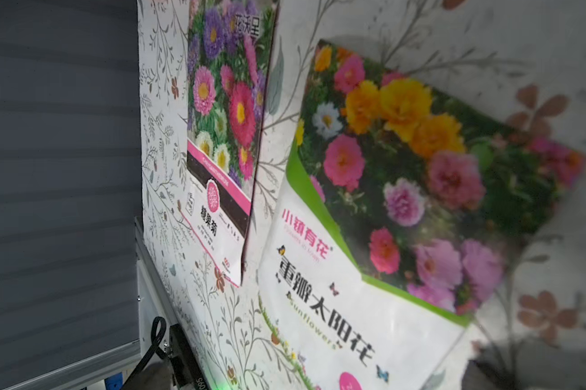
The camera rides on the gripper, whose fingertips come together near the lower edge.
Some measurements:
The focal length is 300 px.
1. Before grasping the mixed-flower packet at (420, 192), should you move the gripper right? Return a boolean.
True
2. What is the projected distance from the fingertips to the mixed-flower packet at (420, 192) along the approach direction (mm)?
The forward distance from the fingertips along the gripper's axis to the mixed-flower packet at (420, 192) is 29 mm.
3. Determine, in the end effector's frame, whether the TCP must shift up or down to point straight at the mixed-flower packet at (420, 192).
To aim directly at the mixed-flower packet at (420, 192), the end effector must shift, in its own frame, up.
